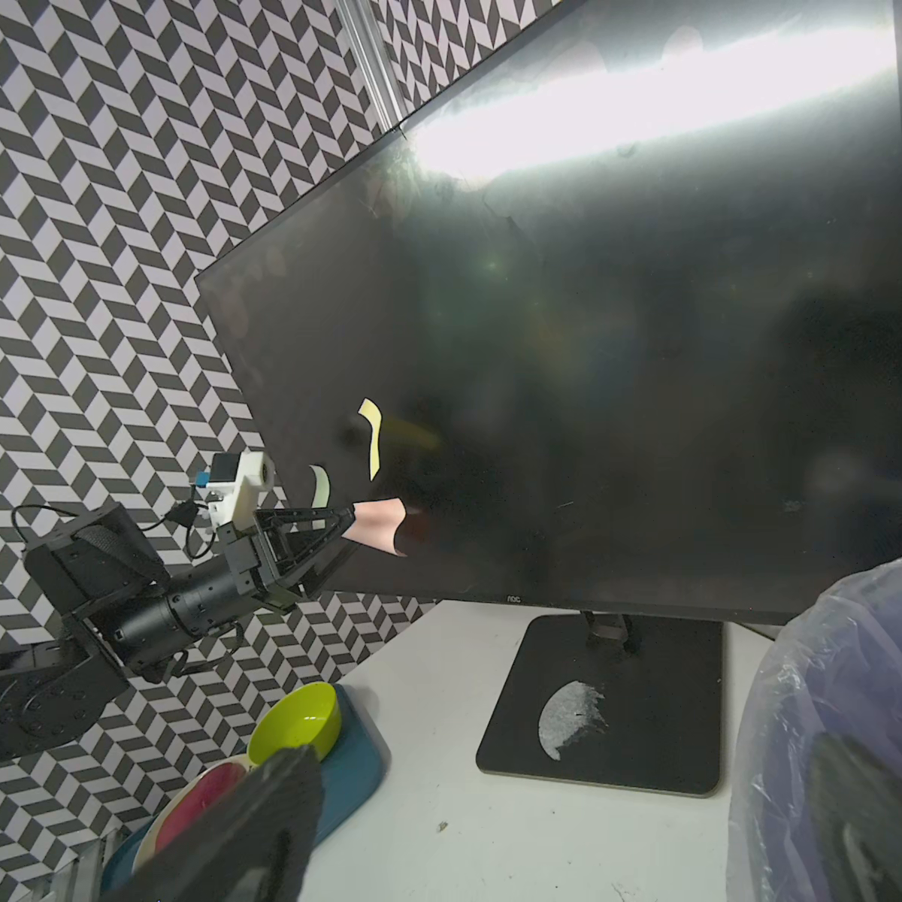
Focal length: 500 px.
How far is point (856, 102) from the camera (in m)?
0.21
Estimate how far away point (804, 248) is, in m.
0.24
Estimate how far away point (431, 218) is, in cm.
33.9
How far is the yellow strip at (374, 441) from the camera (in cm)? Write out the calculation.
Actual size ~ 6.0 cm
Edge pixels: (367, 398), (379, 468)
Size in pixels = sqrt((379 - 367)**2 + (468 - 398)**2) = 71 px
Depth = focal length * actual size / size in pixels = 500 * 6.0 / 71 = 42.3 cm
